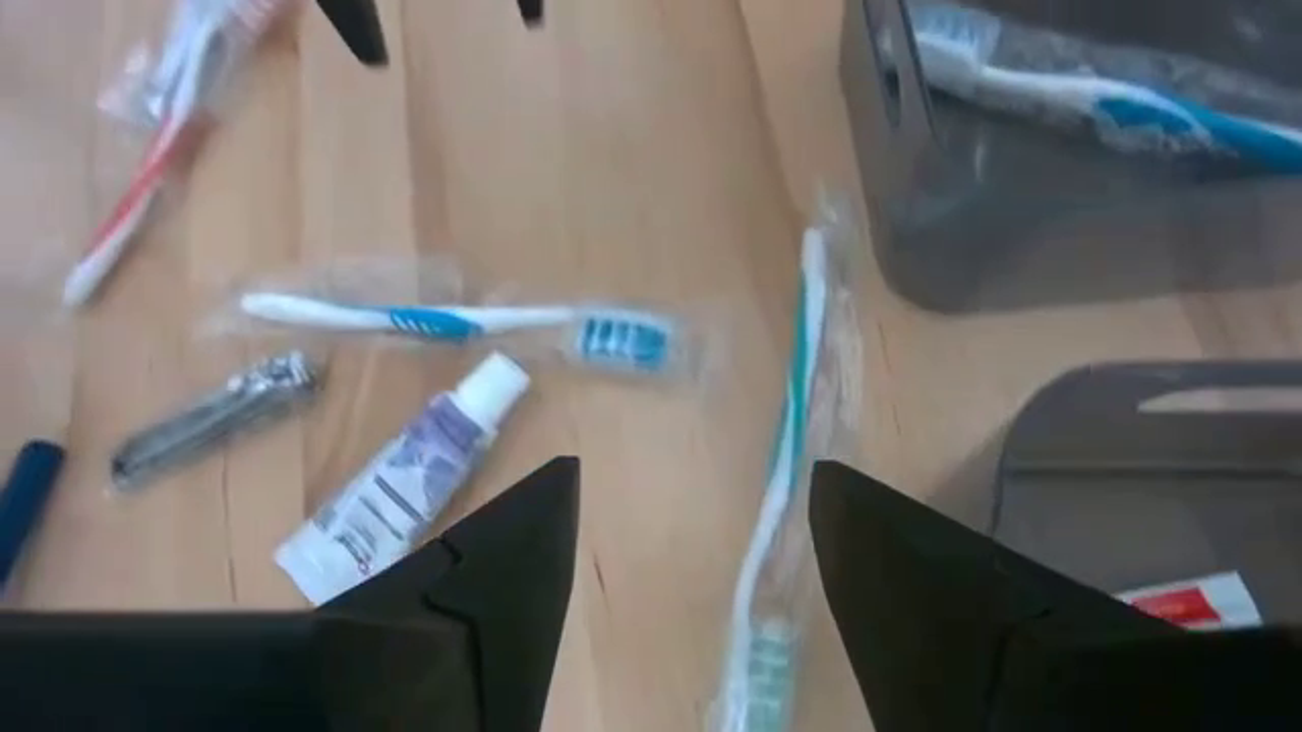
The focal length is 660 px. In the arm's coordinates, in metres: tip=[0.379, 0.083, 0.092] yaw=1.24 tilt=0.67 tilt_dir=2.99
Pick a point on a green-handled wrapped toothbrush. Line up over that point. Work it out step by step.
Green-handled wrapped toothbrush: pixel (782, 489)
Spot straight below the gripper: (725, 527)
Offset right in the picture ≈ 0.017 m
Offset up in the picture ≈ 0.011 m
Picture right, in the arm's axes = (cos(yaw), sin(yaw)) = (cos(1.24), sin(1.24)) = (0.325, 0.946)
Picture up, in the arm's axes = (-sin(yaw), cos(yaw)) = (-0.946, 0.325)
Move = offset right * picture right + offset up * picture up = 0.017 * (0.325, 0.946) + 0.011 * (-0.946, 0.325) = (-0.005, 0.020) m
Goal = tip + move = (0.379, 0.083) + (-0.005, 0.020) = (0.374, 0.103) m
Distance to move = sqrt((-0.005)^2 + 0.020^2) = 0.021 m
Lined up before moving (within 0.02 m)? 0.021 >= 0.02, so no
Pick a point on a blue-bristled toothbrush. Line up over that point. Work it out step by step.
Blue-bristled toothbrush: pixel (448, 322)
Spot straight below the gripper: (725, 527)
Offset right in the picture ≈ -0.092 m
Offset up in the picture ≈ 0.068 m
Picture right, in the arm's axes = (cos(yaw), sin(yaw)) = (cos(1.24), sin(1.24)) = (0.325, 0.946)
Picture up, in the arm's axes = (-sin(yaw), cos(yaw)) = (-0.946, 0.325)
Move = offset right * picture right + offset up * picture up = -0.092 * (0.325, 0.946) + 0.068 * (-0.946, 0.325) = (-0.094, -0.065) m
Goal = tip + move = (0.379, 0.083) + (-0.094, -0.065) = (0.285, 0.018) m
Distance to move = sqrt((-0.094)^2 + (-0.065)^2) = 0.114 m
Lined up before moving (within 0.02 m)? 0.114 >= 0.02, so no
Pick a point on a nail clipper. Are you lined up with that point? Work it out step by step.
Nail clipper: pixel (214, 417)
Spot straight below the gripper: (725, 527)
Offset right in the picture ≈ -0.173 m
Offset up in the picture ≈ 0.037 m
Picture right, in the arm's axes = (cos(yaw), sin(yaw)) = (cos(1.24), sin(1.24)) = (0.325, 0.946)
Picture up, in the arm's axes = (-sin(yaw), cos(yaw)) = (-0.946, 0.325)
Move = offset right * picture right + offset up * picture up = -0.173 * (0.325, 0.946) + 0.037 * (-0.946, 0.325) = (-0.091, -0.152) m
Goal = tip + move = (0.379, 0.083) + (-0.091, -0.152) = (0.288, -0.069) m
Distance to move = sqrt((-0.091)^2 + (-0.152)^2) = 0.177 m
Lined up (within 0.02 m)? 0.177 >= 0.02, so no
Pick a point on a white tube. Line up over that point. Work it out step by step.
White tube: pixel (397, 489)
Spot straight below the gripper: (725, 527)
Offset right in the picture ≈ -0.101 m
Offset up in the picture ≈ 0.011 m
Picture right, in the arm's axes = (cos(yaw), sin(yaw)) = (cos(1.24), sin(1.24)) = (0.325, 0.946)
Picture up, in the arm's axes = (-sin(yaw), cos(yaw)) = (-0.946, 0.325)
Move = offset right * picture right + offset up * picture up = -0.101 * (0.325, 0.946) + 0.011 * (-0.946, 0.325) = (-0.043, -0.092) m
Goal = tip + move = (0.379, 0.083) + (-0.043, -0.092) = (0.336, -0.009) m
Distance to move = sqrt((-0.043)^2 + (-0.092)^2) = 0.102 m
Lined up before moving (within 0.02 m)? 0.102 >= 0.02, so no
